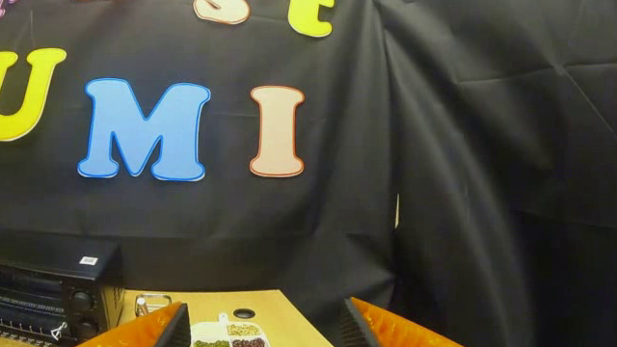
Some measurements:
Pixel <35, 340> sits 297 millimeters from the camera.
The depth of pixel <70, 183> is 634 millimeters.
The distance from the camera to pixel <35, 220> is 577 millimeters.
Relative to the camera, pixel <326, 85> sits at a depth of 968 millimeters.
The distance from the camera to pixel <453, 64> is 783 millimeters.
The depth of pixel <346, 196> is 929 millimeters.
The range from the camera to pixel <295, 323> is 631 millimeters.
